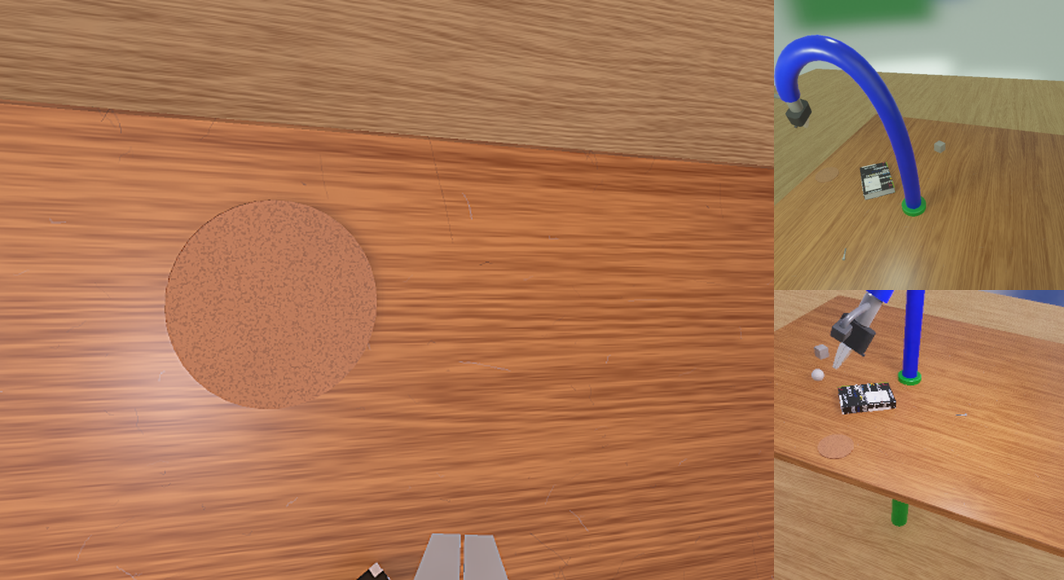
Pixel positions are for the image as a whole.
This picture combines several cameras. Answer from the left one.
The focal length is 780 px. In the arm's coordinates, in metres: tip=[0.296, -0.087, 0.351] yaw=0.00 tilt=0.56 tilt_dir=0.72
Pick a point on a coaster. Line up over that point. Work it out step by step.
Coaster: at (271, 304)
Spot straight below the gripper: (239, 319)
Gap right in the image: about 0.014 m
Gap up in the image: about 0.006 m
Image right, in the arm's axes = (cos(yaw), sin(yaw)) = (cos(0.00), sin(0.00)) = (1.000, 0.000)
Image up, in the arm's axes = (-sin(yaw), cos(yaw)) = (0.000, 1.000)
Move = gap right * image right + gap up * image up = 0.014 * (1.000, 0.000) + 0.006 * (0.000, 1.000) = (0.014, 0.006) m
New position = tip + move = (0.296, -0.087) + (0.014, 0.006) = (0.310, -0.081) m
Length of the move = sqrt(0.014^2 + 0.006^2) = 0.015 m
Lined up before the move (within 0.02 m)? 0.015 < 0.02, so yes
